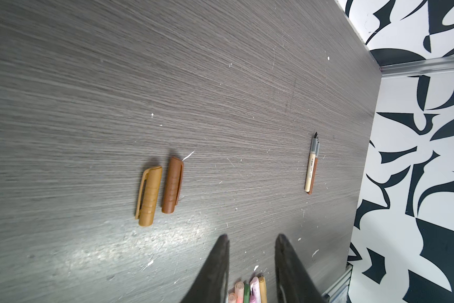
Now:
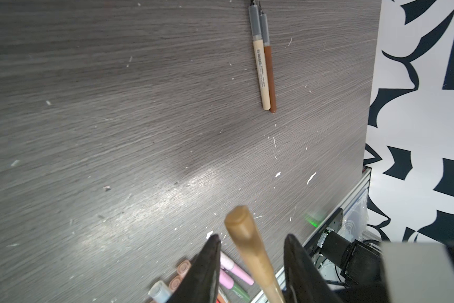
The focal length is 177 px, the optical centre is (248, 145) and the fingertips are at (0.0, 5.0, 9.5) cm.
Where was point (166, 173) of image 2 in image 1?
[256, 211]
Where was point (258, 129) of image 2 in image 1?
[298, 202]
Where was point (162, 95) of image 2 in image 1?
[271, 168]
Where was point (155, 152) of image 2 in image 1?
[258, 197]
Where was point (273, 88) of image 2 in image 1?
[313, 180]
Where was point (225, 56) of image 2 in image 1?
[298, 157]
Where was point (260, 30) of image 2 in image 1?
[315, 150]
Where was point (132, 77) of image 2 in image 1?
[266, 157]
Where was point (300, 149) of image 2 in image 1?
[314, 225]
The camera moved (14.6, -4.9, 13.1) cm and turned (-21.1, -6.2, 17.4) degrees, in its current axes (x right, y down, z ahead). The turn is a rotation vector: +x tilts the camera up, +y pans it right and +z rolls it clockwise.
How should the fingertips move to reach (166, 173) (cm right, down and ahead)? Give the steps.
Match in image 1: (256, 211)
Lens distortion: small
Without the rotation = (256, 211) rotated by (21.1, 6.2, -17.4) degrees = (283, 136)
Disparity in x = 283 − 166 = 117 px
Pixels from centre = 283 − 248 = 35 px
Depth = (focal length × move right − pixels from centre × move ahead) ÷ disparity = (177 × 14.6 − 35 × 13.1) ÷ 117 = (2584.2 − 458.5) ÷ 117 = 2125.7 ÷ 117 = 18.2 cm
Right of the camera ≈ -8.5 cm
Down from the camera ≈ 2.7 cm
From the fingertips = (right, down, depth) − fingertips = (-8.5, 2.7, 18.2) − (0.0, 5.0, 9.5) = (-8.5, -2.3, 8.7) cm
Between the fingers? no
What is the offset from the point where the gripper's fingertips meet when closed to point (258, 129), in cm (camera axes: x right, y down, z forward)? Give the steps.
Match in image 1: (298, 202)
Lens distortion: small
Without the rotation = (298, 202) rotated by (21.1, 6.2, -17.4) degrees = (323, 116)
Disparity in x = 323 − 258 = 65 px
Pixels from centre = 323 − 248 = 75 px
Depth = (focal length × move right − pixels from centre × move ahead) ÷ disparity = (177 × 14.6 − 75 × 13.1) ÷ 65 = (2584.2 − 982.5) ÷ 65 = 1601.7 ÷ 65 = 24.6 cm
Right of the camera ≈ 1.3 cm
Down from the camera ≈ -2.1 cm
From the fingertips = (right, down, depth) − fingertips = (1.3, -2.1, 24.6) − (0.0, 5.0, 9.5) = (1.3, -7.1, 15.1) cm
Between the fingers? no
